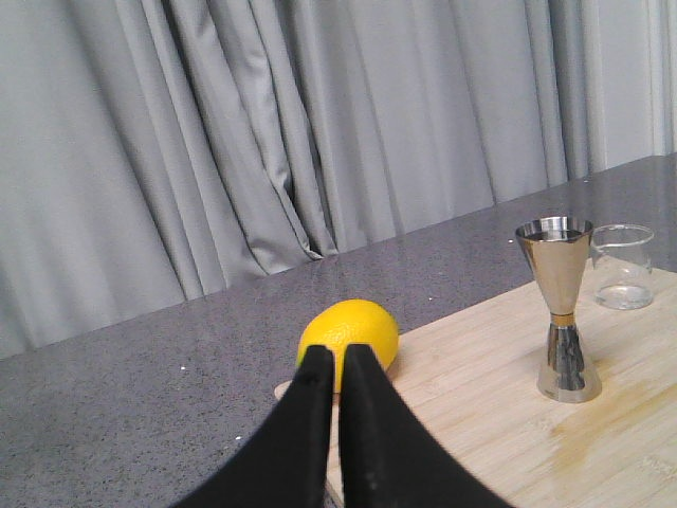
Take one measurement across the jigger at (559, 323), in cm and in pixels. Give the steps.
Real size ≈ 12.2 cm
Edge pixels: (553, 217), (564, 402)
Apparent size = √((564 - 553)² + (402 - 217)²) = 185 px
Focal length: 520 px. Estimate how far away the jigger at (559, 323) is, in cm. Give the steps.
Depth = focal length · real size / apparent size = 520 · 12.2 / 185 = 34.3 cm
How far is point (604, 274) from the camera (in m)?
0.499
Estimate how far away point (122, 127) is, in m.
0.688
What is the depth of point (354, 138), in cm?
80.2
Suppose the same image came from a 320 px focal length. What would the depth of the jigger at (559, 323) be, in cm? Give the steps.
Depth = focal length · real size / apparent size = 320 · 12.2 / 185 = 21.1 cm
